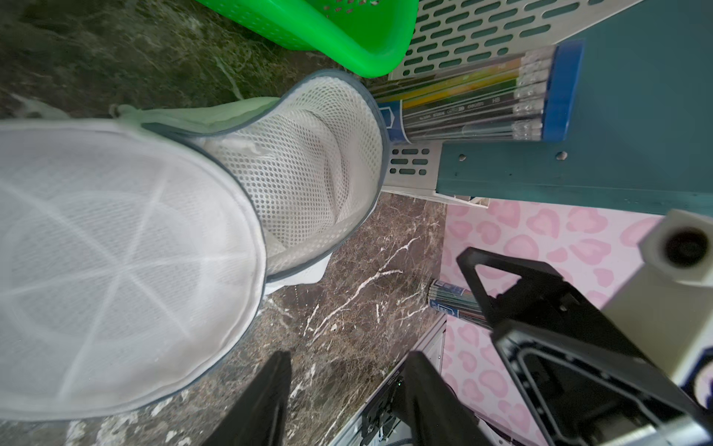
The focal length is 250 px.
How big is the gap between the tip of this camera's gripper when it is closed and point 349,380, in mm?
344

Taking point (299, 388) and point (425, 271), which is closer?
point (299, 388)

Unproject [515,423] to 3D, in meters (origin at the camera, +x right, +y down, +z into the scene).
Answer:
(0.452, 0.506, 0.669)

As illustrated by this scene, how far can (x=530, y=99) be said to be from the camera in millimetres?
189

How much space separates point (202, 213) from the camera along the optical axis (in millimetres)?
124

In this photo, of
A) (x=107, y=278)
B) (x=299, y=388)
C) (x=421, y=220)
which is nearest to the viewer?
(x=107, y=278)

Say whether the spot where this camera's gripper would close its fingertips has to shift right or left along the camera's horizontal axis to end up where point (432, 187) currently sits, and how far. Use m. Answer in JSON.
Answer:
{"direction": "right", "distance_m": 0.104}

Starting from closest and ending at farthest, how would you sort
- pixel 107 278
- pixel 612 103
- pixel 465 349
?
pixel 107 278 < pixel 612 103 < pixel 465 349

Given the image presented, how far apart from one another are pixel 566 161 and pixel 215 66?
306 mm

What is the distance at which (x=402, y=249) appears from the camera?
1.497 feet

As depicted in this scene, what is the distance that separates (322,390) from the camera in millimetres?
340

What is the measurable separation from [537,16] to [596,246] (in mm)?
497

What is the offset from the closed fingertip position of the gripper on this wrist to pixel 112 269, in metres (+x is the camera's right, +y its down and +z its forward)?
(-0.103, -0.031, 0.014)

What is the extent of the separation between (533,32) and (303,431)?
0.499m

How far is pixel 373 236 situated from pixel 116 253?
300 mm

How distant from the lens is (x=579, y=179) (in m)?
0.221

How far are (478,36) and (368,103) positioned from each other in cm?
20.3

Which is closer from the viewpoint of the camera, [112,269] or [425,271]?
[112,269]

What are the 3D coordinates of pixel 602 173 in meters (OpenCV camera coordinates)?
(0.217, -0.039, 0.212)

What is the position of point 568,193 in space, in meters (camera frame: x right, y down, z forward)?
(0.203, -0.025, 0.228)

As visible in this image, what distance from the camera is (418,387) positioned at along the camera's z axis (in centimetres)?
8.4

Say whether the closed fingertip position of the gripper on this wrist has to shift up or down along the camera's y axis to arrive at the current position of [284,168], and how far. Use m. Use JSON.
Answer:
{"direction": "up", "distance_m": 0.085}

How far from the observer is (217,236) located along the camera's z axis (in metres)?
0.130

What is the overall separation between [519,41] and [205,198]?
0.320 m

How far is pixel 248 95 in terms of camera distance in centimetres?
20.5

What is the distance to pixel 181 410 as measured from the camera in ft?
0.664

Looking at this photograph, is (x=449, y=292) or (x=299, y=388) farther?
(x=449, y=292)
